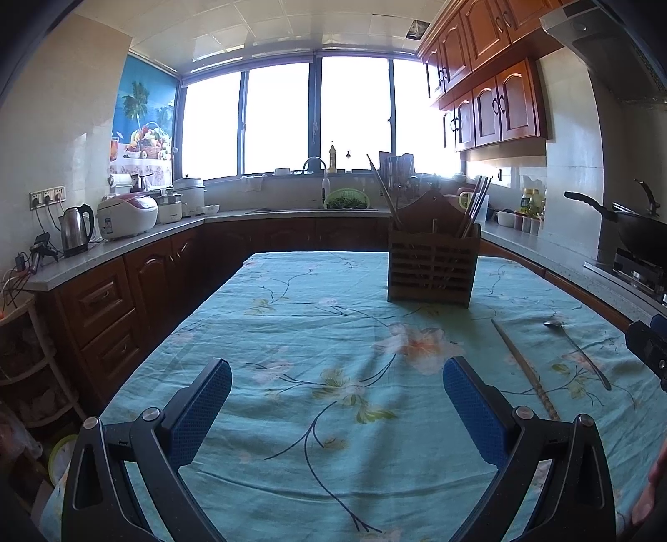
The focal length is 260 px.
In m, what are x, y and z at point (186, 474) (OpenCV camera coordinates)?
(-0.123, 0.156, 0.145)

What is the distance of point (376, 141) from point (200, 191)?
1.499m

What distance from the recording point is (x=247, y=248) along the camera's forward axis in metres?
1.546

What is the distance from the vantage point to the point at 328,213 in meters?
1.473

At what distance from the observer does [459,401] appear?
9.4cm

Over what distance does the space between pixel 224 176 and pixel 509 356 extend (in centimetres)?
236.3

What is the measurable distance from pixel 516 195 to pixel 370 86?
1.527 meters

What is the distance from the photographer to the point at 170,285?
1.123m

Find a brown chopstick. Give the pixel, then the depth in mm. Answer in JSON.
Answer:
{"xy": [525, 368], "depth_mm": 284}

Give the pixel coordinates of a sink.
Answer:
[292, 210]

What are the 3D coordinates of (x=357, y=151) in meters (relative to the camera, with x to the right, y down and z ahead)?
(0.186, -1.134, 2.008)

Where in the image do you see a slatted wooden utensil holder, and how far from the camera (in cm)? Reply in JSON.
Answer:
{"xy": [431, 264], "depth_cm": 45.3}

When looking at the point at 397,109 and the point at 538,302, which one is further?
the point at 397,109

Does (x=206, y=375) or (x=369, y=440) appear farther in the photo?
(x=369, y=440)

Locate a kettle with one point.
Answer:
(77, 227)

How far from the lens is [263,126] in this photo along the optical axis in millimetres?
1914

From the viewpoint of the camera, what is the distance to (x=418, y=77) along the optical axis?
68.29 inches

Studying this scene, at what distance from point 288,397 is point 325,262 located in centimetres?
49.6

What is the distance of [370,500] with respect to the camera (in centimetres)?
14.4

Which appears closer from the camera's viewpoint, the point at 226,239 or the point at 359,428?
the point at 359,428

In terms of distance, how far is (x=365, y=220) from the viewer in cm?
150.9

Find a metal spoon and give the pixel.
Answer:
(584, 354)
